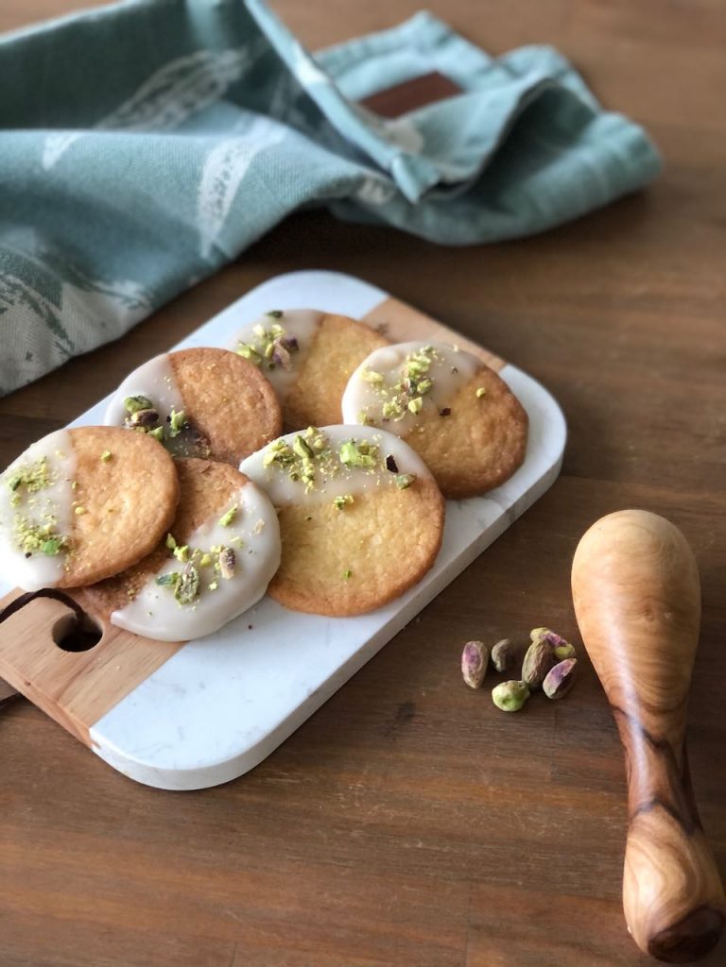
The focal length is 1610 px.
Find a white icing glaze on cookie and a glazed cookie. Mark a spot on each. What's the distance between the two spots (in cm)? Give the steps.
White icing glaze on cookie: pixel (334, 467), depth ≈ 53.0 cm
Glazed cookie: pixel (349, 517), depth ≈ 52.4 cm
Gap in the image plane ≈ 1.7 cm
Depth gap = 53.0 - 52.4 = 0.6 cm
Straight-line distance = √(gap in the image plane² + depth gap²) = √(1.7² + 0.6²) = 1.8 cm
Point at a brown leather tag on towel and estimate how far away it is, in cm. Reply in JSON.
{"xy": [411, 94], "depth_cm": 70.9}
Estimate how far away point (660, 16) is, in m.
0.77
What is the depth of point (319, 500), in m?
0.53
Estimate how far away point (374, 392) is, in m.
0.55
